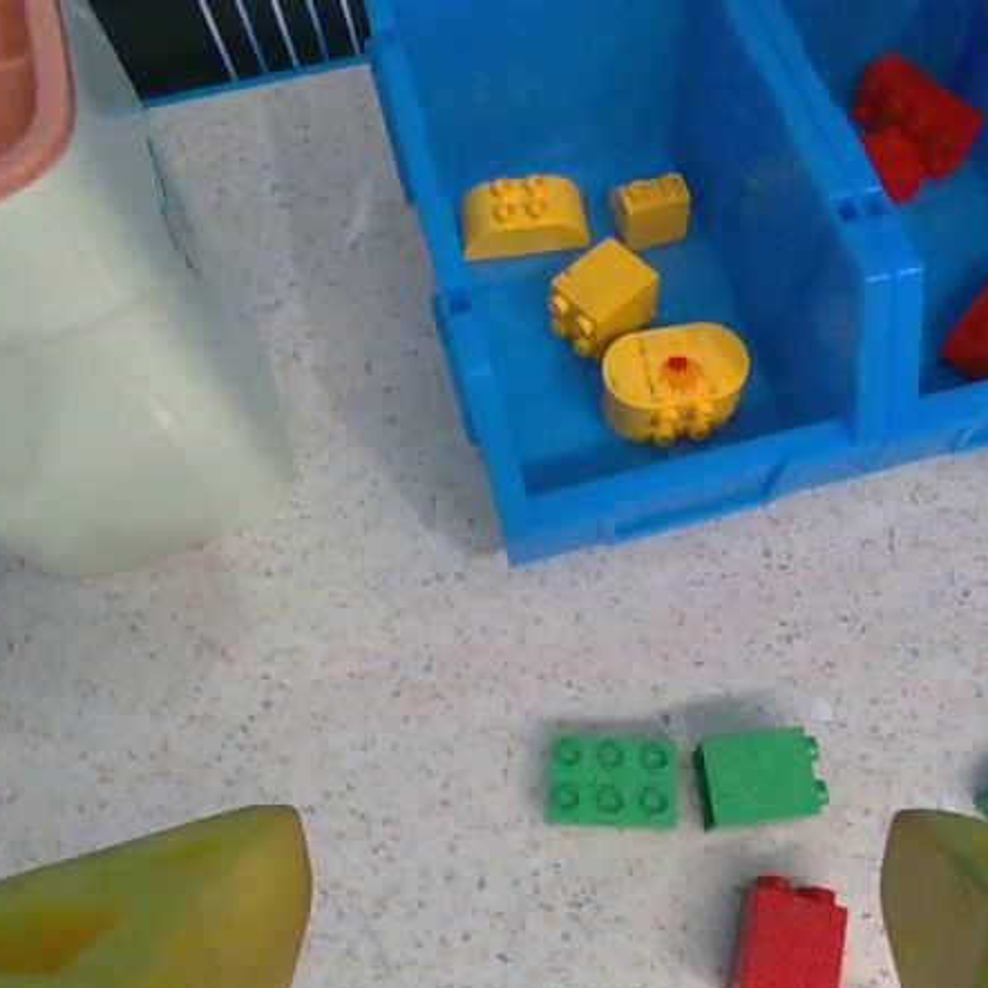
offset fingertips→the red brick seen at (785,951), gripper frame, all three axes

It's 6.6 cm to the right, 18.4 cm down and 12.9 cm forward.

